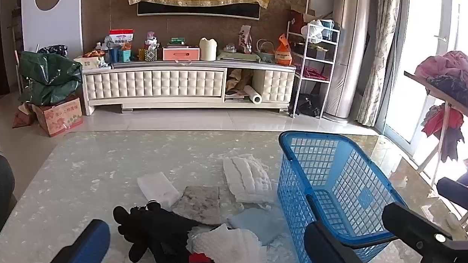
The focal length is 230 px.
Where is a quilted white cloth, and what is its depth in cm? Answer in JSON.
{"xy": [249, 178], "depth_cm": 44.6}
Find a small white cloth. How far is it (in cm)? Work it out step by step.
Pixel: (158, 185)
Edge pixels: (146, 200), (169, 180)
Apparent size = √((169 - 146)² + (200 - 180)²) = 30 px
Real size ≈ 5.8 cm
Depth = focal length · real size / apparent size = 230 · 5.8 / 30 = 44.5 cm
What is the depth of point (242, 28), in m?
1.569
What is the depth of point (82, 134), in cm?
60.0
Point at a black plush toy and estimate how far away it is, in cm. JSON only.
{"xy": [156, 234], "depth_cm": 29.6}
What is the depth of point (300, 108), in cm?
183.6
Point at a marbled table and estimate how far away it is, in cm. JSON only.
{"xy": [58, 187], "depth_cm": 41.6}
